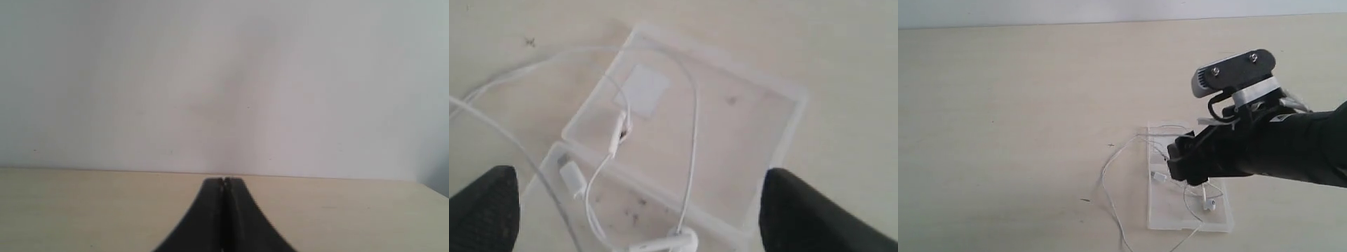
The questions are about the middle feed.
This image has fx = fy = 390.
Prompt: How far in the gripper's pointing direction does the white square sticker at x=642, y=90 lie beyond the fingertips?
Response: About 0.127 m.

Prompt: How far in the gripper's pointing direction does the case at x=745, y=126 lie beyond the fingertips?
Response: About 0.107 m.

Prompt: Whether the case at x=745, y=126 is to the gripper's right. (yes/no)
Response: Yes.

